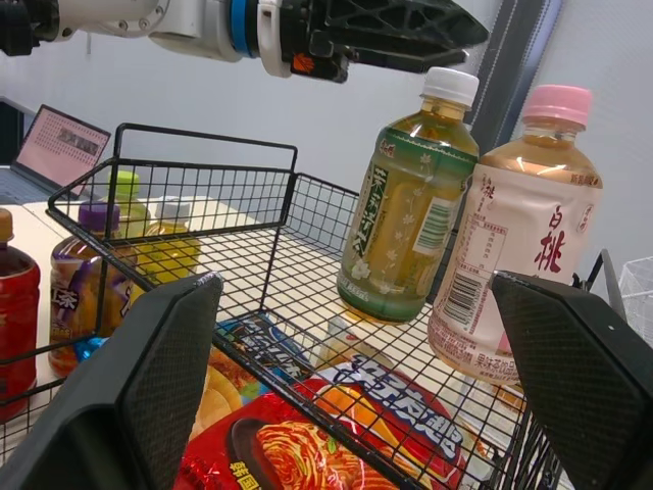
- the spot at (630, 96) or the spot at (537, 385) in front: the spot at (537, 385)
- the spot at (546, 207) depth: 175 millimeters
- nearest pick (the spot at (554, 109), the spot at (443, 307)): the spot at (554, 109)
- the spot at (443, 307) distance from the spot at (482, 371): 38 millimeters
- the spot at (570, 370) distance to camera: 71 millimeters
- camera-to-spot at (482, 371) distance: 206 millimeters
